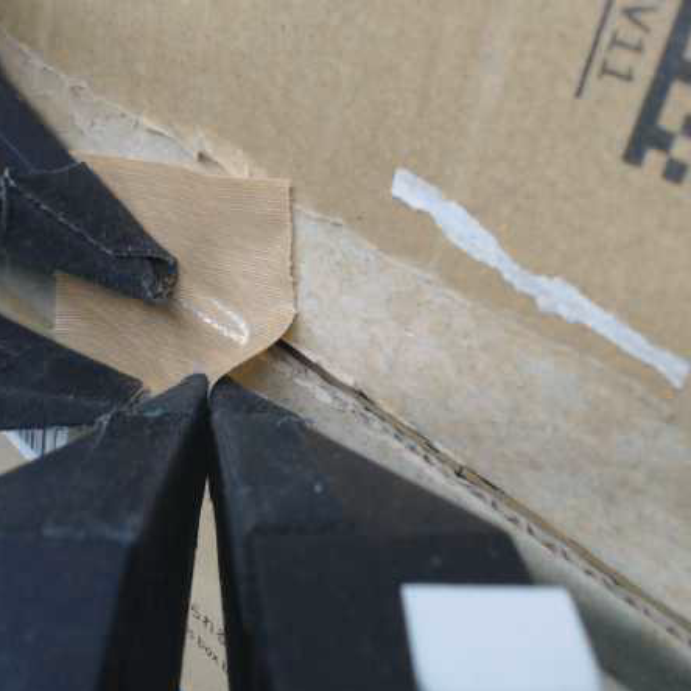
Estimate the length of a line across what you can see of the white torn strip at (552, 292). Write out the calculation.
Physical size: about 4.2 cm
Edge pixels: (393, 182), (683, 383)
Size in the image = sqrt((683 - 393)^2 + (383 - 182)^2) = 353 px
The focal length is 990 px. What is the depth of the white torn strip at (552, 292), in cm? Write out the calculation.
Distance from the camera = focal length * physical size / size in the image = 990 * 4.2 / 353 = 11.8 cm
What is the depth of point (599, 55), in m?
0.101
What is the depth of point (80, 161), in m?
0.169
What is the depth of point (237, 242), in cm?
15.0
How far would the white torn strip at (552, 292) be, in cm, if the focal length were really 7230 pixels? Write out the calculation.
Distance from the camera = focal length * physical size / size in the image = 7230 * 4.2 / 353 = 86.0 cm
